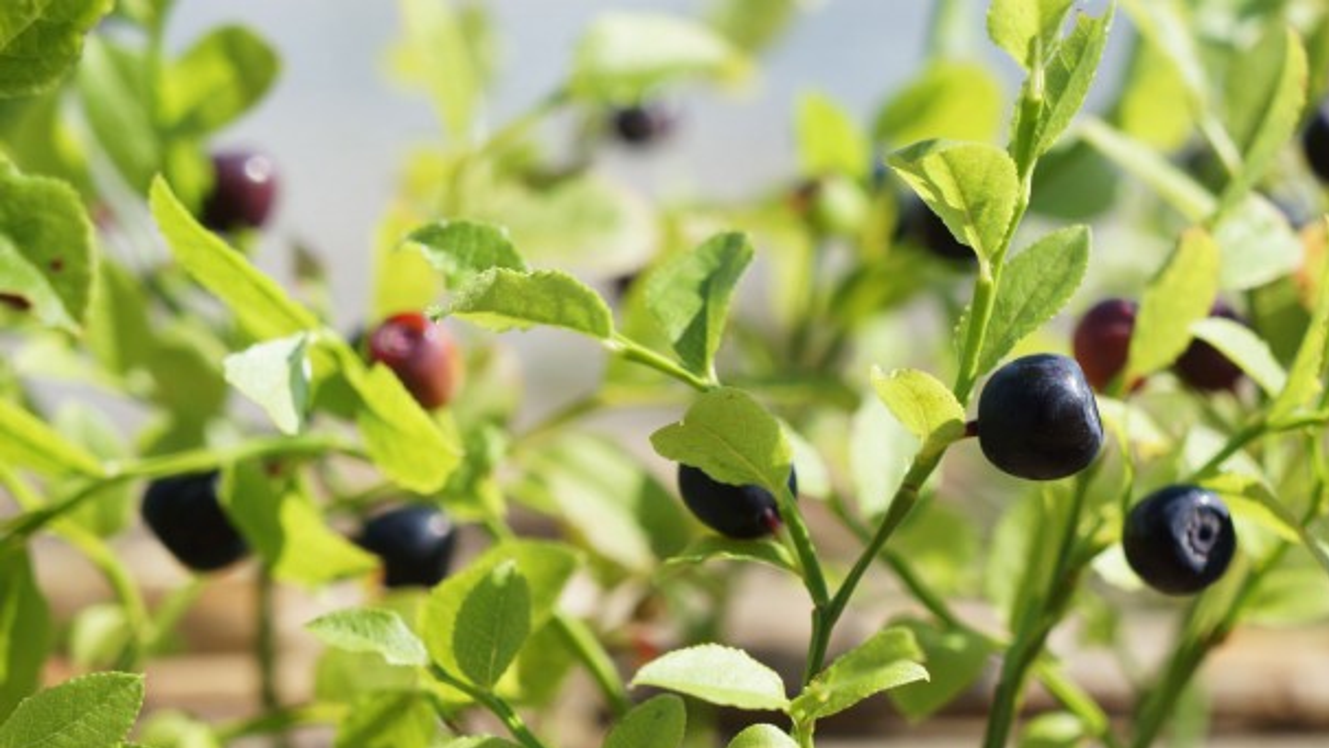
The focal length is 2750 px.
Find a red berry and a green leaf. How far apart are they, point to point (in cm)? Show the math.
Red berry: pixel (419, 356), depth ≈ 19.9 cm
Green leaf: pixel (1264, 104), depth ≈ 20.3 cm
Gap across the image ≈ 6.5 cm
Depth gap = 20.3 - 19.9 = 0.4 cm
Total distance = √(gap across the image² + depth gap²) = √(6.5² + 0.4²) = 6.5 cm
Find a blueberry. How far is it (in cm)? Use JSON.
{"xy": [1040, 417], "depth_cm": 16.0}
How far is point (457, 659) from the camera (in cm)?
17.4
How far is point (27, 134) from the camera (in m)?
0.23
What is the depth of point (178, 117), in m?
0.23
